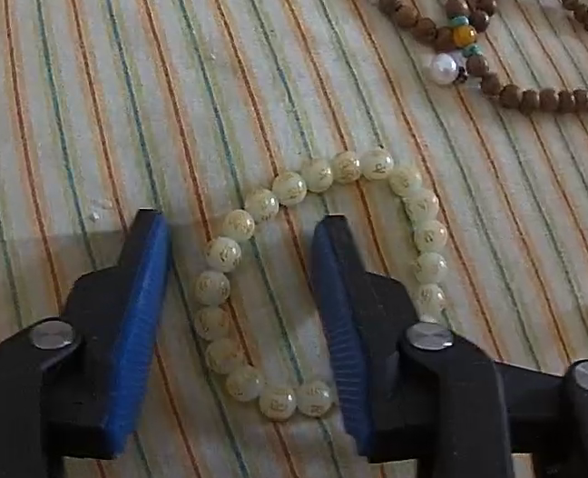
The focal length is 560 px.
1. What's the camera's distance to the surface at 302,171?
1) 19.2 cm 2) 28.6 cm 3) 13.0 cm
3
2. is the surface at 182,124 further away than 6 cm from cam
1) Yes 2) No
1
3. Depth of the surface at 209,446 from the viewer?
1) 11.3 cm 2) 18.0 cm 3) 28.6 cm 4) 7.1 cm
1
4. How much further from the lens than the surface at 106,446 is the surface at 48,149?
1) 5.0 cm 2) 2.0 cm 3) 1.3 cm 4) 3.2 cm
1
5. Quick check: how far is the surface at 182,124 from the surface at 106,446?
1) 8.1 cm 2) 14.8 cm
1
